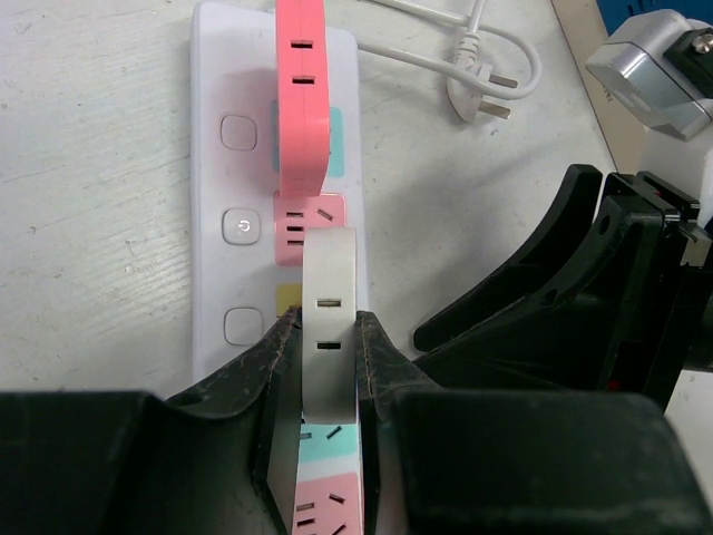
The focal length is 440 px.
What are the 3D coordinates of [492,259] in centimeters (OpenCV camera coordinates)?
(9.1, -0.8, 27.4)

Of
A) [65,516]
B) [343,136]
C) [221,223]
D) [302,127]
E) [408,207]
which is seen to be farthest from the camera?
[408,207]

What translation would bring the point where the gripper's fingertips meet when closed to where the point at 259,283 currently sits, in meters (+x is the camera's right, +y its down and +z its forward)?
(-0.033, -0.012, 0.041)

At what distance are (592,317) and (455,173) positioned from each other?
0.134 m

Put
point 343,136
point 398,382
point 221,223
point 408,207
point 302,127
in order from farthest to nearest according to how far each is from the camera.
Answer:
point 408,207, point 343,136, point 221,223, point 302,127, point 398,382

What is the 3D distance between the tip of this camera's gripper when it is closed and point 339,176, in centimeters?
8.7

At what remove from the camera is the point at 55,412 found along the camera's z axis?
0.033 metres

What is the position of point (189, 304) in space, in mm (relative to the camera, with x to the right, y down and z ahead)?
(-74, 15, 203)

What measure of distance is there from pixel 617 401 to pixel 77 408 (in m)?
0.043

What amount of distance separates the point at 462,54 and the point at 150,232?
0.218 m

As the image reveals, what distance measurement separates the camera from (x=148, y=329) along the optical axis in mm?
196

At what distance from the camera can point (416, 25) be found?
10.65 inches

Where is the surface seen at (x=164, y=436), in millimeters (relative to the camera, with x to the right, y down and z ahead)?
(-14, 13, 34)

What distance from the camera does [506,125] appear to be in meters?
0.290

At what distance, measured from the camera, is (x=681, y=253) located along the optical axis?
0.465 feet

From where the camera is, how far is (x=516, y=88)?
29.2cm

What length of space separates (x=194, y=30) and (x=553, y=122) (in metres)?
0.242

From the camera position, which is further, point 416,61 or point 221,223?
point 416,61

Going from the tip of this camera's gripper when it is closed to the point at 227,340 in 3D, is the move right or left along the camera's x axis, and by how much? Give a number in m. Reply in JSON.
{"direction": "left", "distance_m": 0.047}

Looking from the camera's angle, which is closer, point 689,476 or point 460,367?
point 689,476

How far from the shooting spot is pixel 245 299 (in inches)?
7.48

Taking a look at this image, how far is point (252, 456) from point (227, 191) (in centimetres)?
15.8

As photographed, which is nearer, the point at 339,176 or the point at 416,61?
the point at 339,176

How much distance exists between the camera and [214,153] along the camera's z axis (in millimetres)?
192

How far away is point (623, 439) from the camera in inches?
1.29

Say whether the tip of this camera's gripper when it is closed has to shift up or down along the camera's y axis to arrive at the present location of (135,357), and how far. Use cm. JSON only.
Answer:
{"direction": "down", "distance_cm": 2.1}
